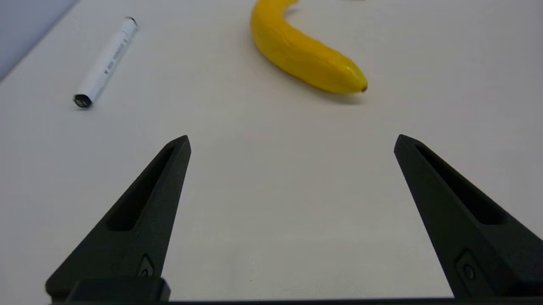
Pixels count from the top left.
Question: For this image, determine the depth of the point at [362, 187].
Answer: about 19.3 centimetres

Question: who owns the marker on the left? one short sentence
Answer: I can't tell from the photo who owns it.

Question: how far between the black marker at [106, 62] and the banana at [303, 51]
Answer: about 21.1 centimetres

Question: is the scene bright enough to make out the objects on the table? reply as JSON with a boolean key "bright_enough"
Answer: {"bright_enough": true}

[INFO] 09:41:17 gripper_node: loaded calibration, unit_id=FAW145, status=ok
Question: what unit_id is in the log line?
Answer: unit_id is FAW145

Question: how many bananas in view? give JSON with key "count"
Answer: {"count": 1}

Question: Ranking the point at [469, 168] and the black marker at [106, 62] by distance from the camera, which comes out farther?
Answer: the black marker at [106, 62]

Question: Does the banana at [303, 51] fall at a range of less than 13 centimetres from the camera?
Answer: no

